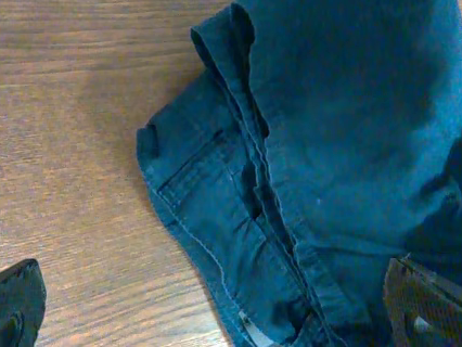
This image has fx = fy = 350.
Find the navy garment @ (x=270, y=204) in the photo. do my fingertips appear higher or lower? lower
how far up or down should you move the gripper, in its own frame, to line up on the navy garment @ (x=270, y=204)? 0.060 meters down
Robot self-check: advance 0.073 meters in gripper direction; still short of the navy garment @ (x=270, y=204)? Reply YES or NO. YES
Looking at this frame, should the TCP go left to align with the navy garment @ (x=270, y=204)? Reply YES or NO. NO
